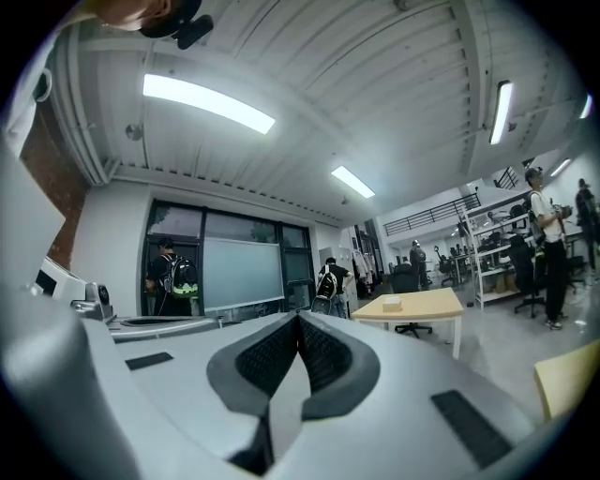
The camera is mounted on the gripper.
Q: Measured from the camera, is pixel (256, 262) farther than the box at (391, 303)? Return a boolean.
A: true
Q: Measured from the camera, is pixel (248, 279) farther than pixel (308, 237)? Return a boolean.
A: false
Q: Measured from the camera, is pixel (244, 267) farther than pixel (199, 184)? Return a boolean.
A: true
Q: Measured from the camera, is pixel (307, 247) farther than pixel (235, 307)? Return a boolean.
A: true
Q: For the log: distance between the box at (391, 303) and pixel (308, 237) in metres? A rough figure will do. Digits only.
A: 2.8
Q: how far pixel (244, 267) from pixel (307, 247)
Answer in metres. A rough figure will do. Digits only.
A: 1.8
